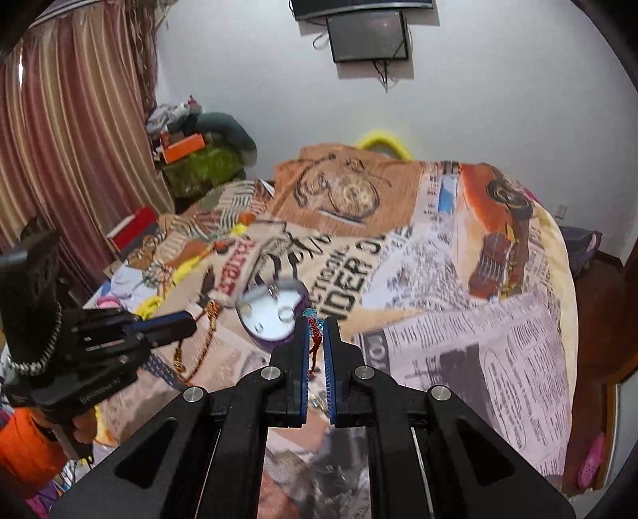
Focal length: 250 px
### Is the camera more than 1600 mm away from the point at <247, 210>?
No.

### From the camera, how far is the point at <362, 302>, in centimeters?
32.5 cm.

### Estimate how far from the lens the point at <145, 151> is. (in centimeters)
Depth: 137.3 cm.

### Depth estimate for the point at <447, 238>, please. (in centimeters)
That's 39.4 cm.

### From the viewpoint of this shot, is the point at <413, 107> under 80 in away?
Yes.

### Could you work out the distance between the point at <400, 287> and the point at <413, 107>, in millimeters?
Approximately 1192 mm.

